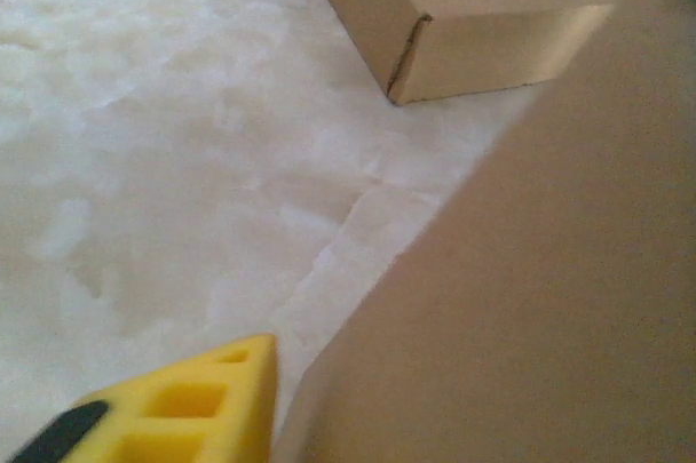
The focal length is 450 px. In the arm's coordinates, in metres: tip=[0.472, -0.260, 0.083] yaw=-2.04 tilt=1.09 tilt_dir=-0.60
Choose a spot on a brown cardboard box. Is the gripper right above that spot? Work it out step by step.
Brown cardboard box: pixel (456, 5)
Spot straight below the gripper: (278, 412)
Error right in the image ~ 0.063 m
Error up in the image ~ 0.162 m
Image right, in the arm's axes = (cos(yaw), sin(yaw)) = (cos(-2.04), sin(-2.04)) = (-0.452, -0.892)
Image up, in the arm's axes = (-sin(yaw), cos(yaw)) = (0.892, -0.452)
Move = error right * image right + error up * image up = 0.063 * (-0.452, -0.892) + 0.162 * (0.892, -0.452) = (0.116, -0.129) m
New position = tip + move = (0.472, -0.260) + (0.116, -0.129) = (0.588, -0.389) m
Distance to move = sqrt(0.116**2 + (-0.129)**2) = 0.173 m
Lined up (within 0.02 m)? 0.173 >= 0.02, so no
